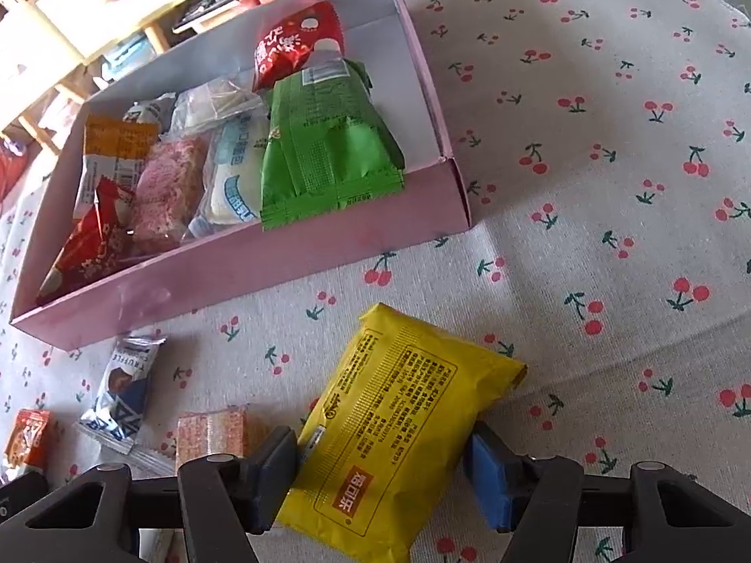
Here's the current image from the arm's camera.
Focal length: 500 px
estimated width of the yellow packet (cm) = 4.2
the yellow packet overall length (cm) = 6.7
camera range to the yellow packet (cm) = 12.8
